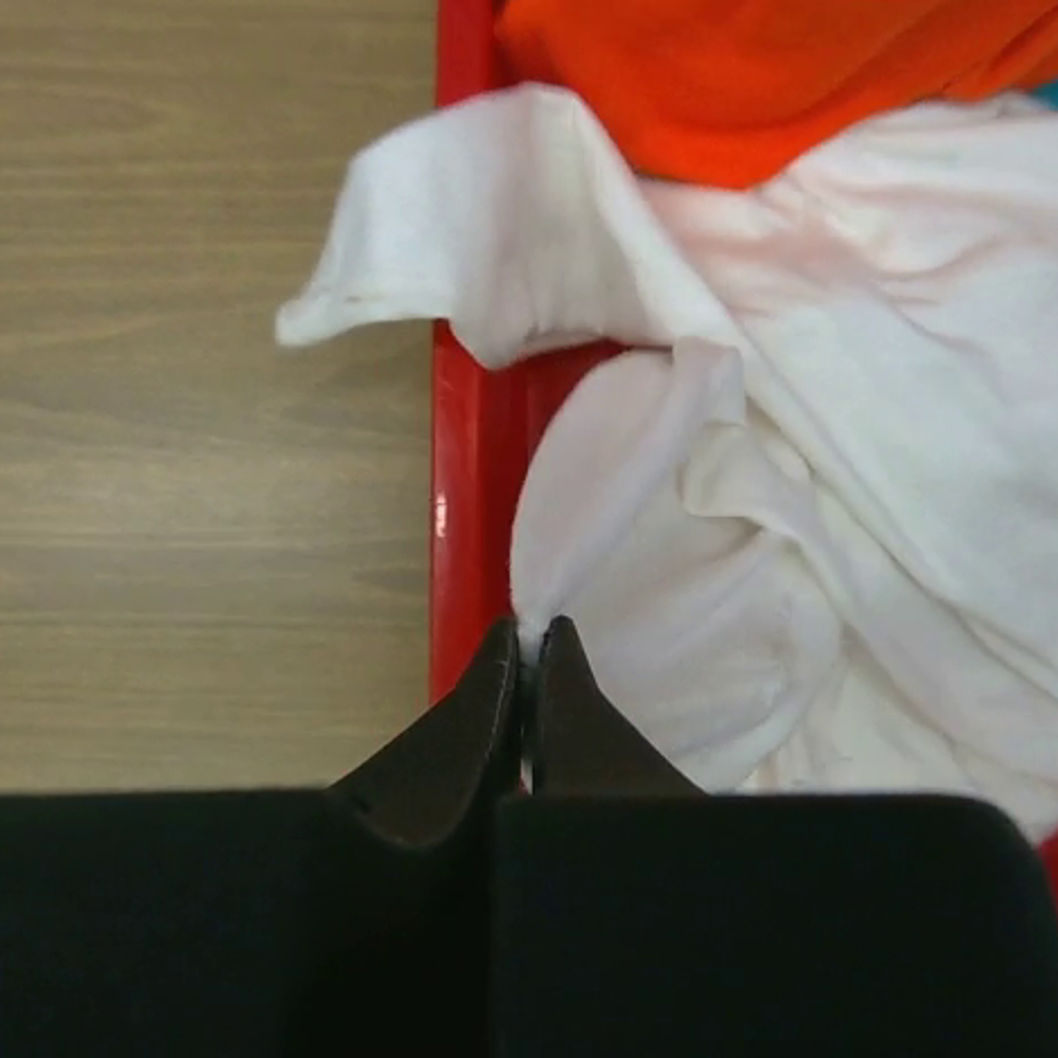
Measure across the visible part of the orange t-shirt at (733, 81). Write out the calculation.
True size ~ 15.1 cm
Opposite edges: (535, 81), (1050, 81)
Size in pixels = 1050 - 535 = 515 px
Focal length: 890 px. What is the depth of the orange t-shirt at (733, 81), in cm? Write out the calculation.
Distance from the camera = focal length * true size / size in pixels = 890 * 15.1 / 515 = 26.1 cm
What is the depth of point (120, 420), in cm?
31.4
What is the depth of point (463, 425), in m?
0.233
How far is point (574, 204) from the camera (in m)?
0.244
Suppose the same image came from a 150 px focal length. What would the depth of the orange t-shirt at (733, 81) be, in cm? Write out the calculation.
Distance from the camera = focal length * true size / size in pixels = 150 * 15.1 / 515 = 4.4 cm
